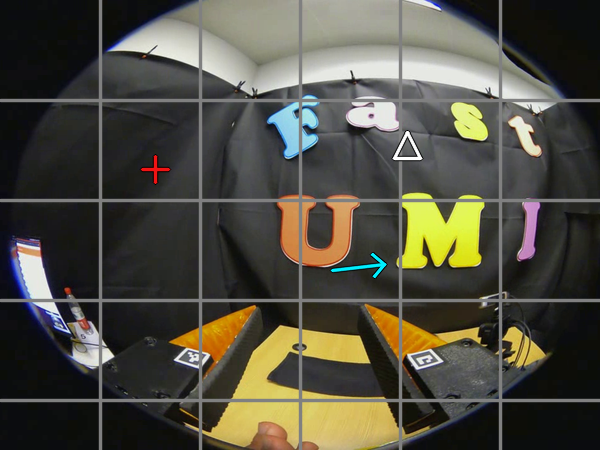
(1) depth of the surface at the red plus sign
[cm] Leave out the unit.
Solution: 51.0
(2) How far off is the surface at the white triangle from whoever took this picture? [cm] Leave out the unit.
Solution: 53.9
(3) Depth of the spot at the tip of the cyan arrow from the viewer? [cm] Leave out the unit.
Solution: 55.4
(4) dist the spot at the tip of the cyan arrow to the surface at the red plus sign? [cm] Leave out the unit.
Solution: 81.3
